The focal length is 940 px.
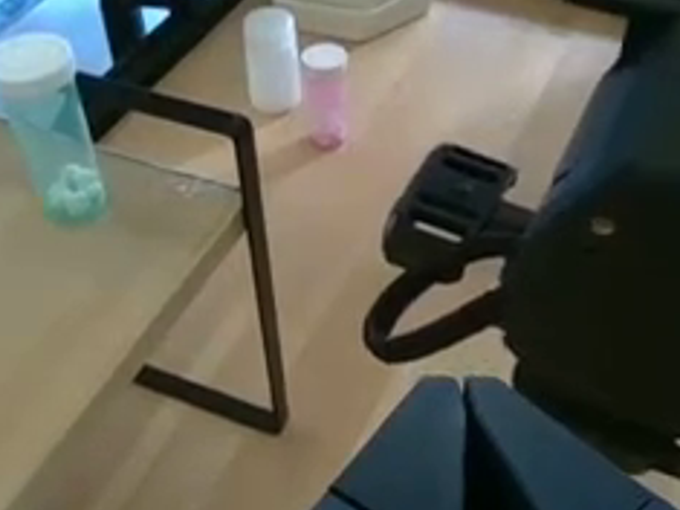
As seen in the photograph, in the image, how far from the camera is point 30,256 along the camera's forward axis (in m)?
0.33

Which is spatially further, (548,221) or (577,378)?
(577,378)

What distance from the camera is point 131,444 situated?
44.2cm

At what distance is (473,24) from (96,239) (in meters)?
0.44

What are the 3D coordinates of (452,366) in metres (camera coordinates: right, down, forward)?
(0.057, 0.056, 0.468)

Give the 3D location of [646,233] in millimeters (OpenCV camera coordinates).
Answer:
(60, -4, 182)

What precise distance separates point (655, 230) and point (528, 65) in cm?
49.6

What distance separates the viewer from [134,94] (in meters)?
0.33

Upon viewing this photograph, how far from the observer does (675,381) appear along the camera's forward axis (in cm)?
20.0

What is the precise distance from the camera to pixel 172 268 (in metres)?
0.32

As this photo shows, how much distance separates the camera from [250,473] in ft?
1.41

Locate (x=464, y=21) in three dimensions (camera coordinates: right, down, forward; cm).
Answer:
(9.3, -17.3, 69.6)

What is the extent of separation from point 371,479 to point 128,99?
0.28 metres

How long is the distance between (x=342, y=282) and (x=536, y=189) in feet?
0.45

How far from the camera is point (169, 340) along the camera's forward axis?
488 millimetres

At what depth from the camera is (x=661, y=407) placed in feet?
0.68

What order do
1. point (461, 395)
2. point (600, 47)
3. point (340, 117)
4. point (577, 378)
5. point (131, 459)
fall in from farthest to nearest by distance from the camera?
point (600, 47), point (340, 117), point (131, 459), point (577, 378), point (461, 395)

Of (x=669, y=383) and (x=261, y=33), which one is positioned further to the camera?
(x=261, y=33)

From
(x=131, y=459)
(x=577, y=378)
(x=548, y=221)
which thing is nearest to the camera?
(x=548, y=221)

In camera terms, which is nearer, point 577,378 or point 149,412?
point 577,378

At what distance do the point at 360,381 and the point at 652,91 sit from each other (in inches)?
11.70

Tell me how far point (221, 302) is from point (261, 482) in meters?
0.11

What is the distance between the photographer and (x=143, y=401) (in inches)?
18.12
